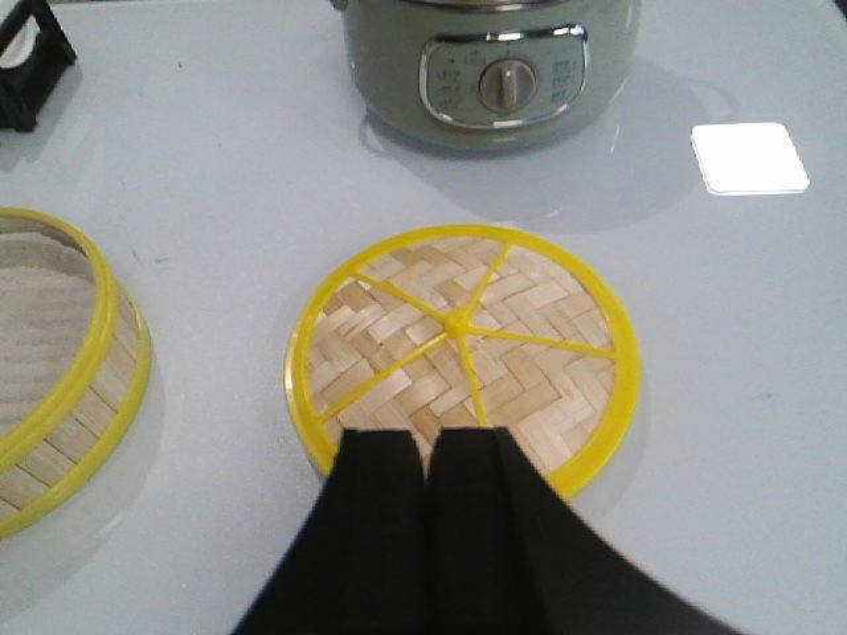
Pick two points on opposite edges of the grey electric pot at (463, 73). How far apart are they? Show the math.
Physical span ≈ 22.1 cm
Edges: (352, 74), (626, 74)
Span in pixels = 626 − 352 = 274 px
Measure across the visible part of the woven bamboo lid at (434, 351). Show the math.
Physical span ≈ 21.9 cm
Edges: (291, 336), (637, 373)
Span in pixels = √((637 − 291)² + (373 − 336)²) = 348 px
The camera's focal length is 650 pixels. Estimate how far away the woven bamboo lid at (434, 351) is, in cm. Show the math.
Distance = focal length × physical span ÷ span in pixels = 650 × 21.9 ÷ 348 = 40.9 cm
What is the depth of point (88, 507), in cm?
38.7
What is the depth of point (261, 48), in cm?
67.0
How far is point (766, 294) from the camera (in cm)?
45.0
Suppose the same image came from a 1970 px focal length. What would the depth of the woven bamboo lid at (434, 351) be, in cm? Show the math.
Distance = focal length × physical span ÷ span in pixels = 1970 × 21.9 ÷ 348 = 124.0 cm
